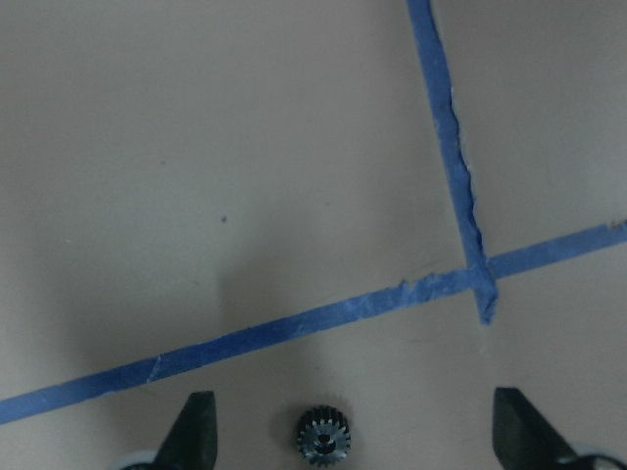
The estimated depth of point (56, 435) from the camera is 19.0 centimeters.
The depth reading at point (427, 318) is 18.8 centimeters.
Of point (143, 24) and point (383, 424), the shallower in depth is point (143, 24).
